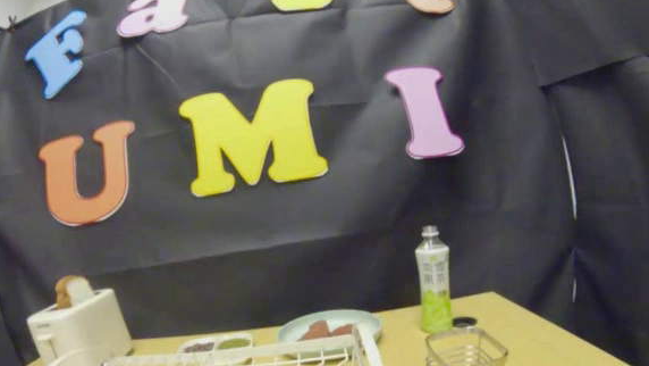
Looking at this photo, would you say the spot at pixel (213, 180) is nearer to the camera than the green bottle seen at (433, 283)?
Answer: no
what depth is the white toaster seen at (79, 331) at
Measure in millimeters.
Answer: 466
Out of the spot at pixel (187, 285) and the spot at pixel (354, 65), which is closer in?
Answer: spot at pixel (187, 285)
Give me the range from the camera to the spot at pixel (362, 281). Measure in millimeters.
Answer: 866
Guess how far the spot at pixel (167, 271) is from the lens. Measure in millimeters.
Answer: 837
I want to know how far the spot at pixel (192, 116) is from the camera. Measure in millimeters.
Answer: 910
